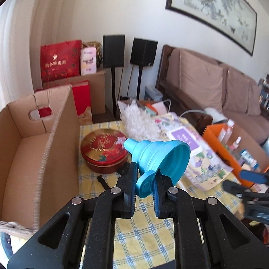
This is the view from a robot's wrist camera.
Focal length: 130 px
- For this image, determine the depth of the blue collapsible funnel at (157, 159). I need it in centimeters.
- 9.7 centimeters.
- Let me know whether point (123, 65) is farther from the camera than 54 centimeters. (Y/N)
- Y.
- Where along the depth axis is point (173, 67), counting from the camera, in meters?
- 0.947 meters.
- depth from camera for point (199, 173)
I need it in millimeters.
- 273 millimeters.
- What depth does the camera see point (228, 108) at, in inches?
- 44.3 inches.
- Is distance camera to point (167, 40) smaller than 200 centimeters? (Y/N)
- Y.
